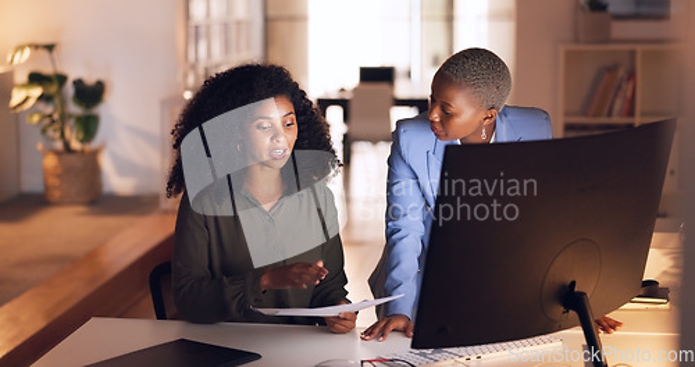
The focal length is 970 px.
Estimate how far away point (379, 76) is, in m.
9.34
